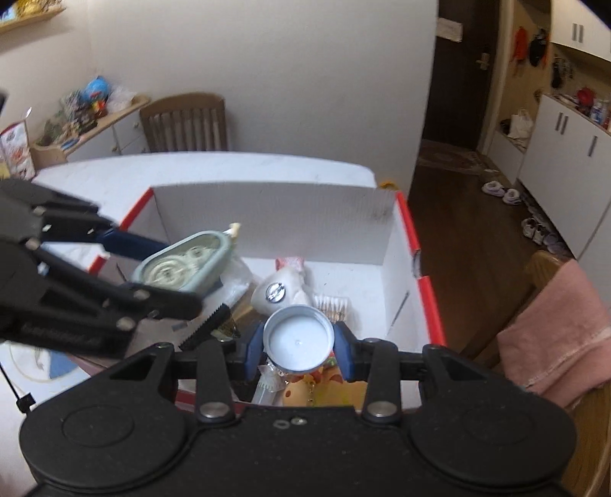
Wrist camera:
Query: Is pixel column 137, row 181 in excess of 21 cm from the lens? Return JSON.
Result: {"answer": true}
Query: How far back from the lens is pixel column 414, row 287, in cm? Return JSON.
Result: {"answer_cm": 20.0}
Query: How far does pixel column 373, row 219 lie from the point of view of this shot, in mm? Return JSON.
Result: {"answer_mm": 296}
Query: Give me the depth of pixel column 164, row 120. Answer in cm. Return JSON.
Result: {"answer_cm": 112.1}
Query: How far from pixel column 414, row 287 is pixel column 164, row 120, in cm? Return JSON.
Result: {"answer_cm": 136.1}
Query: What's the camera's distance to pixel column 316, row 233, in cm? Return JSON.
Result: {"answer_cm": 31.9}
